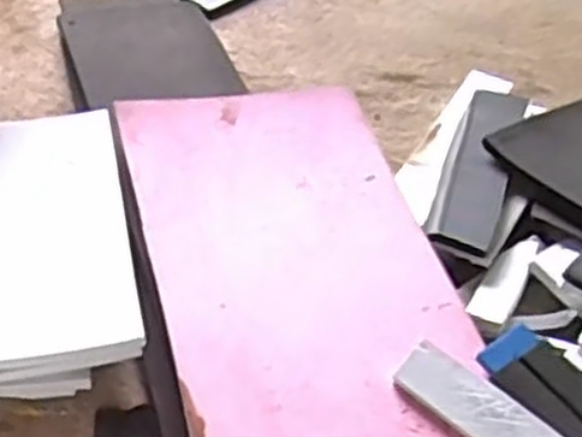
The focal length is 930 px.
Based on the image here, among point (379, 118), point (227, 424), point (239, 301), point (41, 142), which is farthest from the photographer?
point (379, 118)

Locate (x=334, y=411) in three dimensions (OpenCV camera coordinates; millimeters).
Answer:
(34, 155, 769)

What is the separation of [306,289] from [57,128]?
31.1 centimetres

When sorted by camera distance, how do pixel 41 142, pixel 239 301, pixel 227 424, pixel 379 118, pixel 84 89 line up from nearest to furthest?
1. pixel 227 424
2. pixel 239 301
3. pixel 41 142
4. pixel 84 89
5. pixel 379 118

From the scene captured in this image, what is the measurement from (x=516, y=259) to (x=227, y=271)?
11.83 inches

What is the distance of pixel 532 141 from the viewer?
103.2 centimetres

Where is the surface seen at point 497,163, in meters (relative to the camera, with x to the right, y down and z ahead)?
(0.215, -0.059, 1.011)

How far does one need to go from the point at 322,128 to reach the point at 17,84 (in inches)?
14.78

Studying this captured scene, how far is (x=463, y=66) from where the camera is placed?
48.13 inches

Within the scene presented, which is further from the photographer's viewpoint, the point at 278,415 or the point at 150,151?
the point at 150,151

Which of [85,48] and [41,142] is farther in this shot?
[85,48]

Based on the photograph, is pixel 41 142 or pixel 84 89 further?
pixel 84 89

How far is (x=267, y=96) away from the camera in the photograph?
103.5 centimetres

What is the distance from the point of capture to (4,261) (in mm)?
825

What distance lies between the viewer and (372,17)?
4.186 feet

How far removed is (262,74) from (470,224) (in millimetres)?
345

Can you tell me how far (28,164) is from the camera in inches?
35.58

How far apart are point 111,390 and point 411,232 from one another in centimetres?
32.8

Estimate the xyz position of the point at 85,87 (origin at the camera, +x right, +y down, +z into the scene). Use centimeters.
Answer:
(-23.0, -14.7, 102.1)

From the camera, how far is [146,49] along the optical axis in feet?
3.545

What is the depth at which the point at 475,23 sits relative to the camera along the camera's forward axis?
4.268 feet

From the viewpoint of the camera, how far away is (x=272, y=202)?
0.924 m

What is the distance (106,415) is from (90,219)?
0.616 feet
